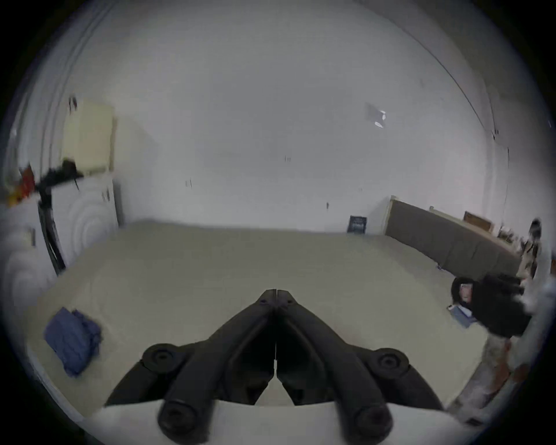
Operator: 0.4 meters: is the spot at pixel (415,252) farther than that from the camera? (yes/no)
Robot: Yes.
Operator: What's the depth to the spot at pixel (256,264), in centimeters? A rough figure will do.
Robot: Roughly 64 centimeters.
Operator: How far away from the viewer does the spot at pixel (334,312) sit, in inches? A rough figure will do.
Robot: Roughly 17 inches.
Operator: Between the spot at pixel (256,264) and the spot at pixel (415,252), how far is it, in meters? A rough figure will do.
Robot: Roughly 1.07 meters.
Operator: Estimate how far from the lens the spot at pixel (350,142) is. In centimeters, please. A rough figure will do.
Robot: Roughly 103 centimeters.
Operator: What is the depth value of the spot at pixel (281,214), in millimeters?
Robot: Roughly 1134 millimeters.
